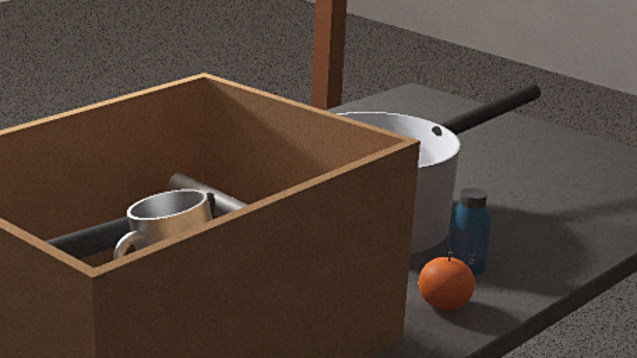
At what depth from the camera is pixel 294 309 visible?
95.0 centimetres

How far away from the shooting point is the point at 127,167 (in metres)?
1.142

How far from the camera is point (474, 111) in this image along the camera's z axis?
141.2cm

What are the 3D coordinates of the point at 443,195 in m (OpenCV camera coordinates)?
(0.150, 0.020, 1.297)

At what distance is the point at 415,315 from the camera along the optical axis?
1.161m

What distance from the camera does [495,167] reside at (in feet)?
5.156

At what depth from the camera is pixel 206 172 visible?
1237 millimetres

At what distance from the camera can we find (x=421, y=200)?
1272 mm

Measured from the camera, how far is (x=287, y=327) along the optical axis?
3.117 ft

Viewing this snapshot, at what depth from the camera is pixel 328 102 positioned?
2.707 m

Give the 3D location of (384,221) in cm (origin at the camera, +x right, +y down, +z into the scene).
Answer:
(6.3, 4.1, 102.4)
